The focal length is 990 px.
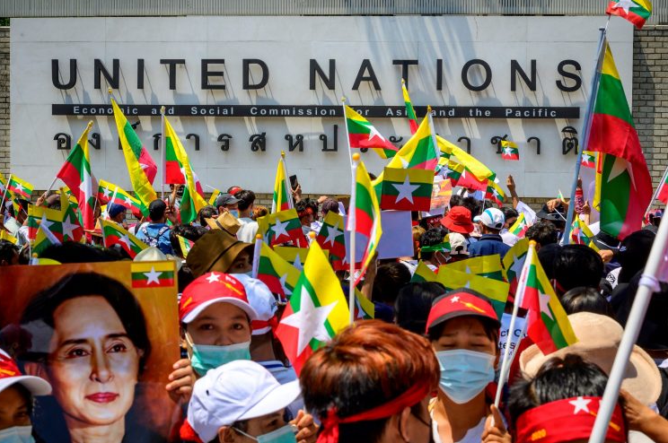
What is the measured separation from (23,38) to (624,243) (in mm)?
15453

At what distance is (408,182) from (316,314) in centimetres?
277

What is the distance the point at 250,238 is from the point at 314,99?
1078 centimetres

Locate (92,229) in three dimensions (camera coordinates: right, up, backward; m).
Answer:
(-2.56, -0.08, -10.55)

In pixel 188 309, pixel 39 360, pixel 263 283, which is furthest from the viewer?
pixel 263 283

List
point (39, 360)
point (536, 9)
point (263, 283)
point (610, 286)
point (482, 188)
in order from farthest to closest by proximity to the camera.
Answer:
point (536, 9)
point (482, 188)
point (610, 286)
point (263, 283)
point (39, 360)

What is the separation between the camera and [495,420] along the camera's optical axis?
131 inches

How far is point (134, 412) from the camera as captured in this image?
12.2 feet

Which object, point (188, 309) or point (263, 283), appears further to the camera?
point (263, 283)

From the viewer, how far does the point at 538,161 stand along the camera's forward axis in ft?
61.6

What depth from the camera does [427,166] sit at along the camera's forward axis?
910cm

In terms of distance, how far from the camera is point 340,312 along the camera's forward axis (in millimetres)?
4118

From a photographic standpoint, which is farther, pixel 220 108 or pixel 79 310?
pixel 220 108

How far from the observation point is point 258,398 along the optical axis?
347cm

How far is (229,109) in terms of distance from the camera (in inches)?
756

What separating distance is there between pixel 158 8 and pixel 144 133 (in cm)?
247

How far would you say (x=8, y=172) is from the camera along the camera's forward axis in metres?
19.6

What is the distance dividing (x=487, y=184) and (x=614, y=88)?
248 inches

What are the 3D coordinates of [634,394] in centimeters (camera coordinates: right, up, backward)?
(109, -63, -361)

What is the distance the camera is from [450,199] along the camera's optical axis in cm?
1212

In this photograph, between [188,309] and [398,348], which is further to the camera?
[188,309]

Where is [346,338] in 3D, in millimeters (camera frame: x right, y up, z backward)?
(34, -326, -2762)

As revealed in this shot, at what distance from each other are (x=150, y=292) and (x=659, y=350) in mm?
2726
